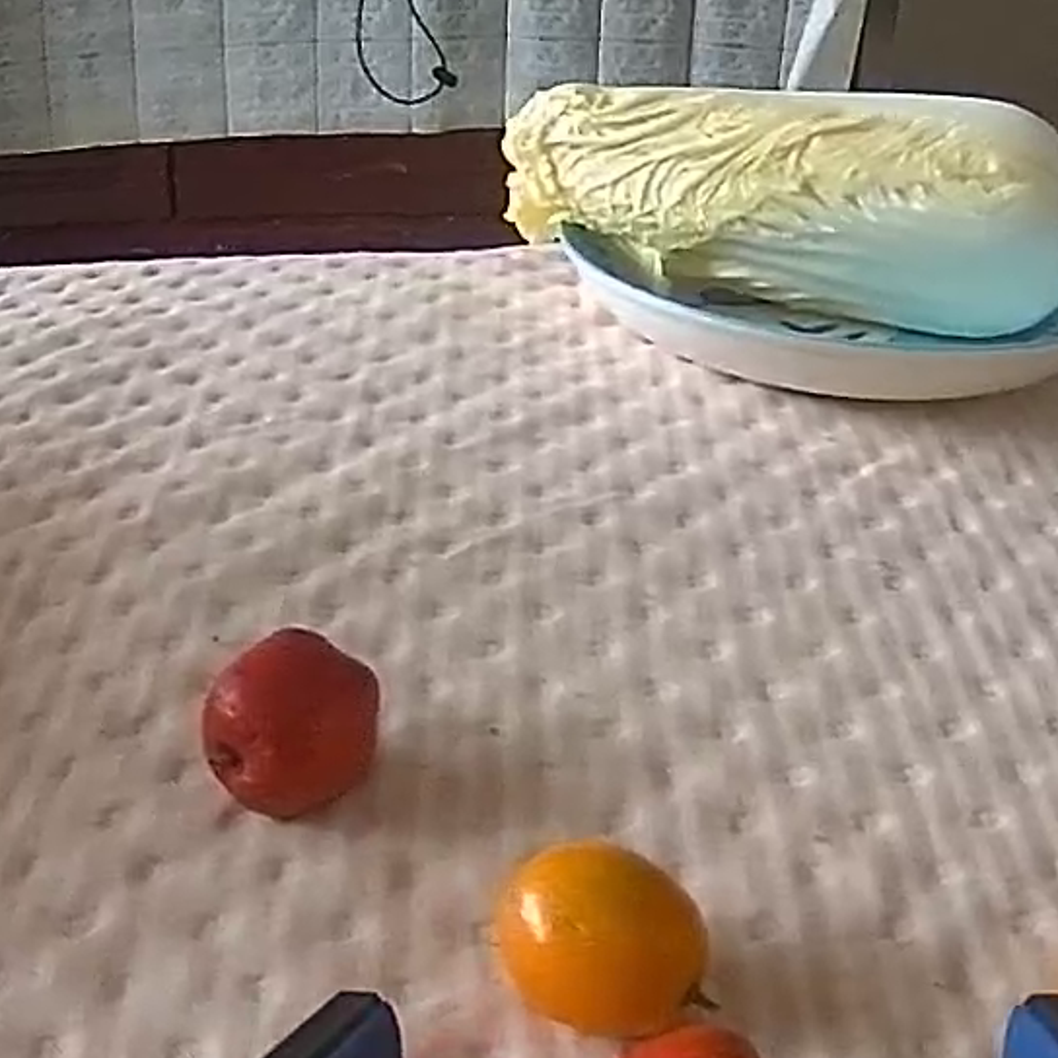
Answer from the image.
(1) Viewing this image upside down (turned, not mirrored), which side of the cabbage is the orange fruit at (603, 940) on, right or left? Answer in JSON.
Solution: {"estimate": "right"}
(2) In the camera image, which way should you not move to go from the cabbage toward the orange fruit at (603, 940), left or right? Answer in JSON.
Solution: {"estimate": "right"}
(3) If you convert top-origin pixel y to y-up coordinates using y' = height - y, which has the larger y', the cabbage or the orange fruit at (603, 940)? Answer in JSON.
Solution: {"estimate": "the cabbage"}
